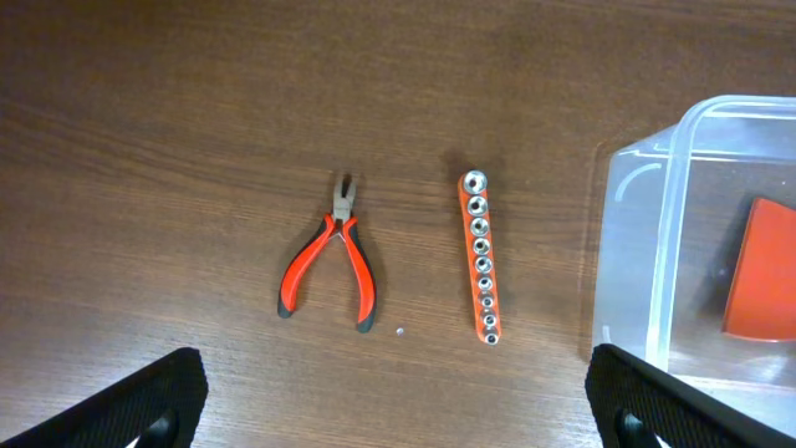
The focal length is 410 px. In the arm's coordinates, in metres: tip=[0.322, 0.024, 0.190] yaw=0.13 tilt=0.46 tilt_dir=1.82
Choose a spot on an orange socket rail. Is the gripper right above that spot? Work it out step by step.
Orange socket rail: at (474, 203)
Where the gripper would land: (413, 270)
Gap right in the image ~ 0.042 m
Gap up in the image ~ 0.049 m
Image right, in the arm's axes = (cos(yaw), sin(yaw)) = (cos(0.13), sin(0.13)) = (0.992, 0.130)
Image up, in the arm's axes = (-sin(yaw), cos(yaw)) = (-0.130, 0.992)
Move = gap right * image right + gap up * image up = 0.042 * (0.992, 0.130) + 0.049 * (-0.130, 0.992) = (0.035, 0.054) m
Goal = tip + move = (0.322, 0.024) + (0.035, 0.054) = (0.357, 0.078) m
Distance to move = sqrt(0.035**2 + 0.054**2) = 0.064 m
Lined up (within 0.02 m)? 0.064 >= 0.02, so no
